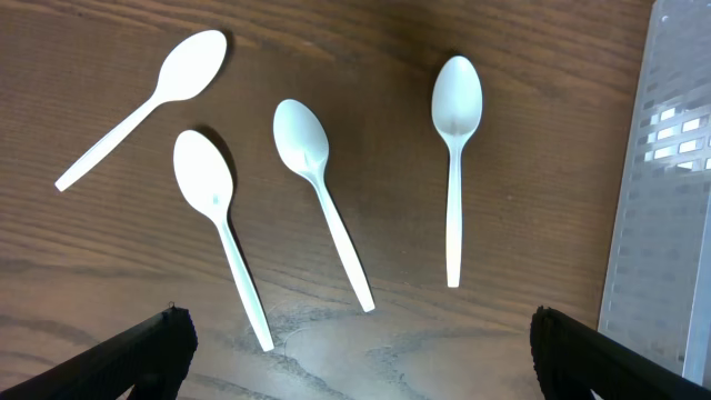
Aiming the tool tip at the white utensil at (193,61) without moving forward requires 12.1 cm left and 4.8 cm up.
The alignment correction needed for the white plastic spoon at (458,96) in the gripper's frame is 7.3 cm right and 2.5 cm up.
The white handle at (242,279) lies to the gripper's left.
